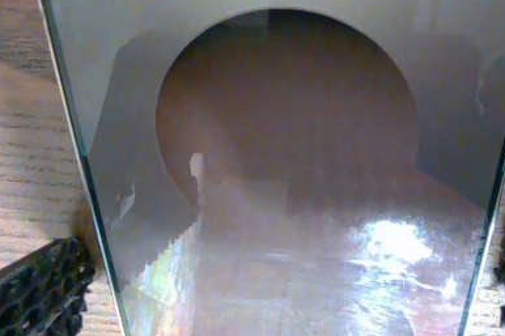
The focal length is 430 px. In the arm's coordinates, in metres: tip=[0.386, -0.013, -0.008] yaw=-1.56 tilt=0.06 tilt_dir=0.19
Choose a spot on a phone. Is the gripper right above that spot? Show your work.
Phone: at (291, 143)
Where the gripper would land: (301, 266)
Offset right in the picture ≈ -0.003 m
Offset up in the picture ≈ 0.032 m
Picture right, in the arm's axes = (cos(yaw), sin(yaw)) = (cos(-1.56), sin(-1.56)) = (0.011, -1.000)
Picture up, in the arm's axes = (-sin(yaw), cos(yaw)) = (1.000, 0.011)
Move = offset right · picture right + offset up · picture up = -0.003 · (0.011, -1.000) + 0.032 · (1.000, 0.011) = (0.032, 0.003) m
Goal = tip + move = (0.386, -0.013) + (0.032, 0.003) = (0.418, -0.010) m
Length of the move = √(0.032² + 0.003²) = 0.032 m
Lined up (within 0.02 m)? 0.032 ≥ 0.02, so no
